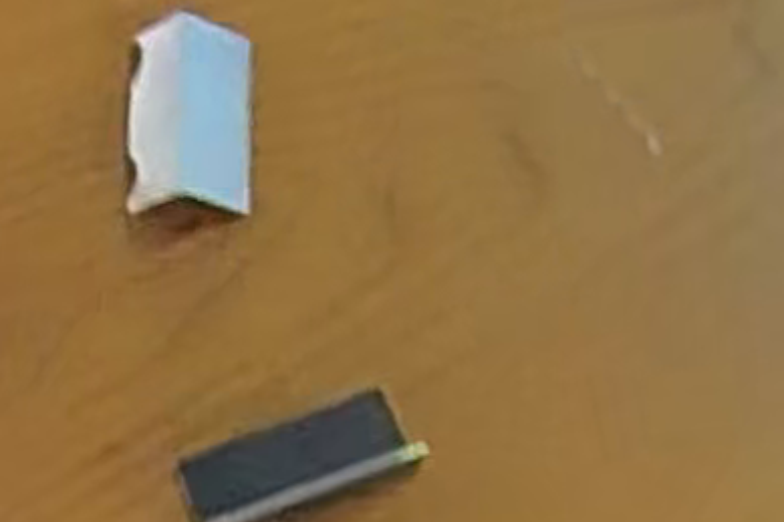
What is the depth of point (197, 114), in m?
0.352
